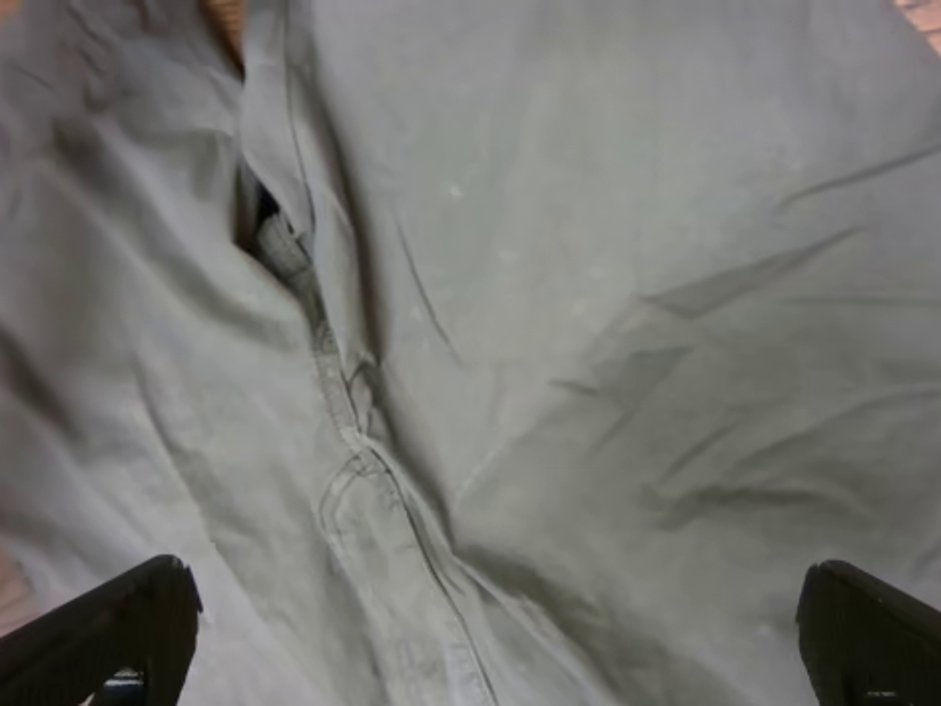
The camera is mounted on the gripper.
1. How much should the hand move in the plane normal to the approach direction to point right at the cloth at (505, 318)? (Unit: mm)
Right: 2 mm, down: 30 mm
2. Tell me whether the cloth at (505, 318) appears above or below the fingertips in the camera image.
Above
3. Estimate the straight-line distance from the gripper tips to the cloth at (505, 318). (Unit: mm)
About 192 mm
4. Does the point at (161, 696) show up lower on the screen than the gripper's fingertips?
Yes
